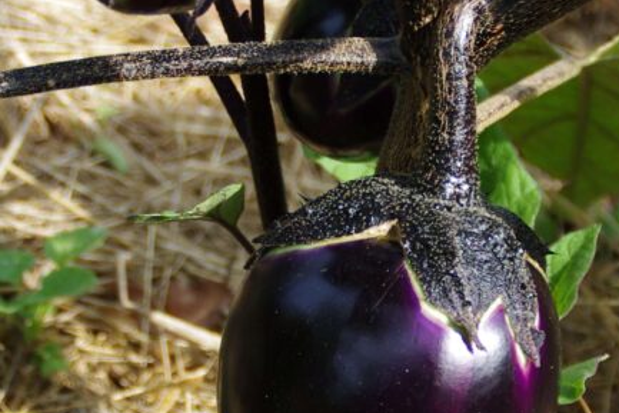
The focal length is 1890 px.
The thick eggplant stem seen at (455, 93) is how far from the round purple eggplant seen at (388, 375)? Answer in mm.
94 mm
